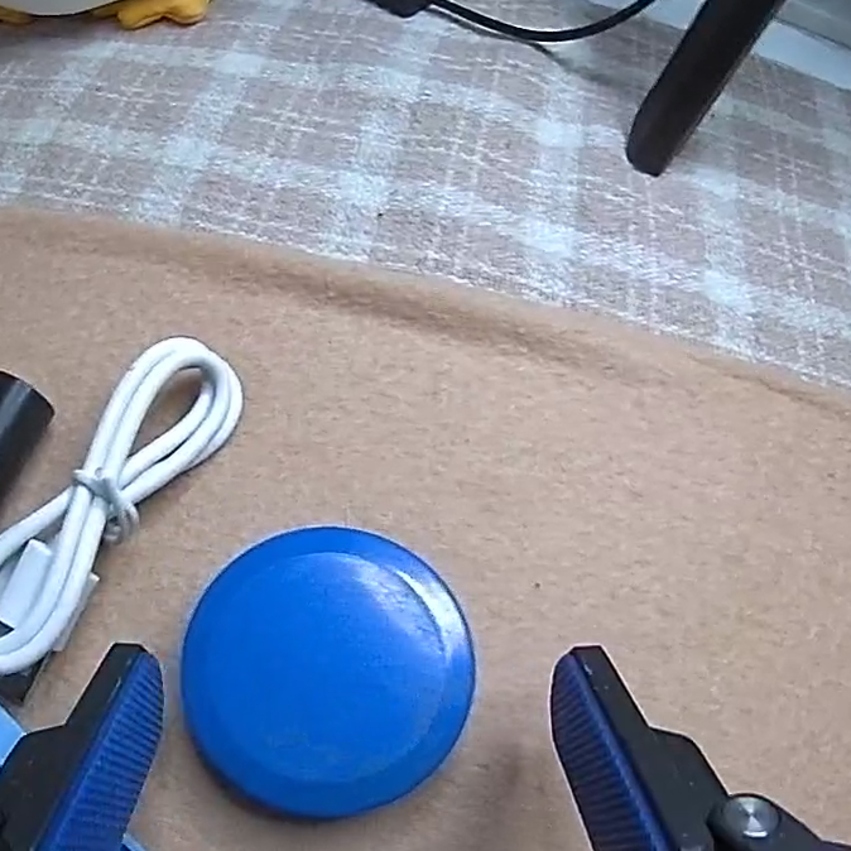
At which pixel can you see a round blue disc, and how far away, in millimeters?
(328, 668), 124 millimeters

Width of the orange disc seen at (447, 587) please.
I can't see the orange disc here.

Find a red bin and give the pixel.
I can't spot any red bin.

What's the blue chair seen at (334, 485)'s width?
No blue chair in view, so I can't say.

